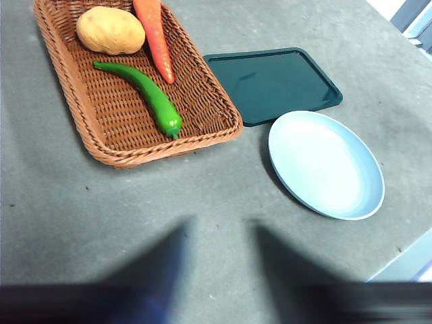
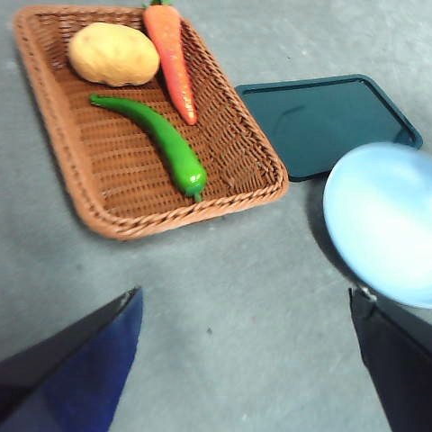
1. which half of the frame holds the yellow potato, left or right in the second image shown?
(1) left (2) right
1
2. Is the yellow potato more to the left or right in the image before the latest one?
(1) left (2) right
1
